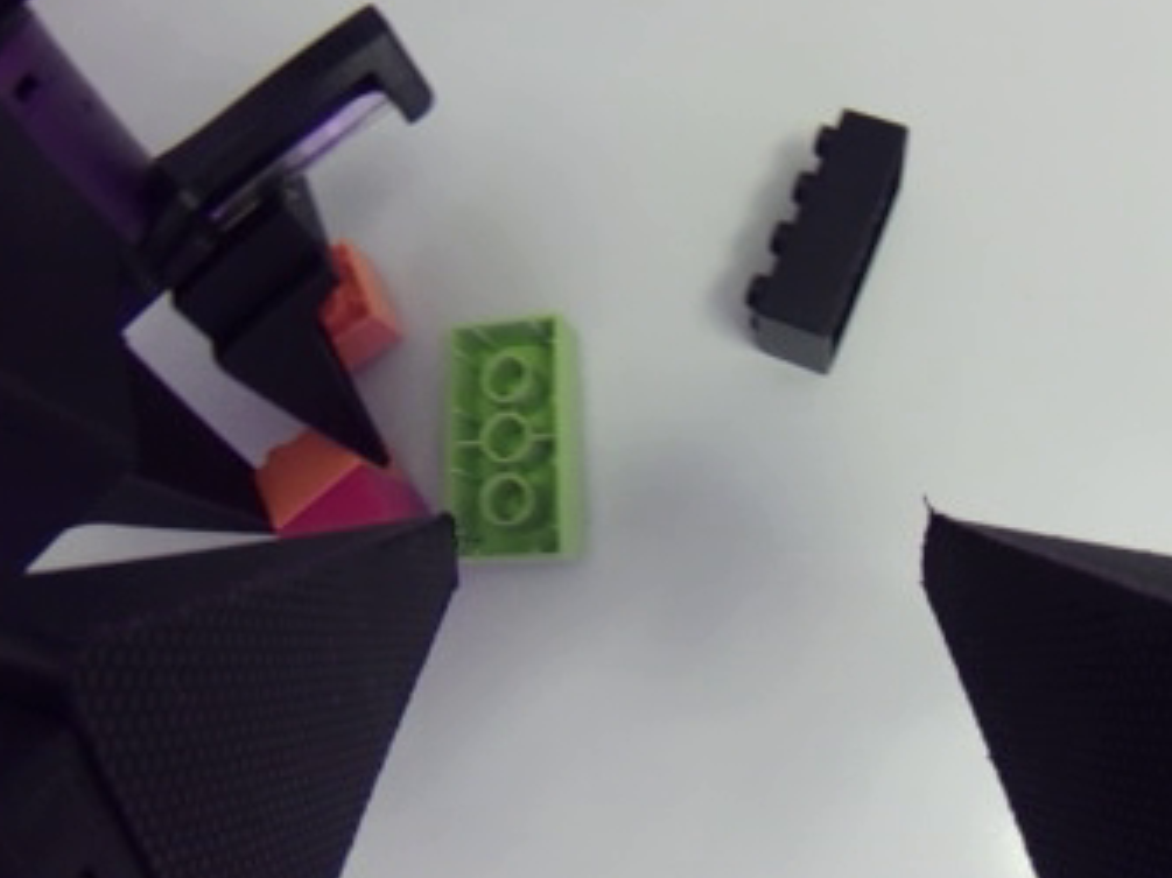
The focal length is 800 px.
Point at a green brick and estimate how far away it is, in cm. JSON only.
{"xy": [509, 369], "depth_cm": 20.8}
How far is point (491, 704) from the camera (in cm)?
19.3
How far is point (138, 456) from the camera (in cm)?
14.1
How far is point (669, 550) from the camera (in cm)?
20.1
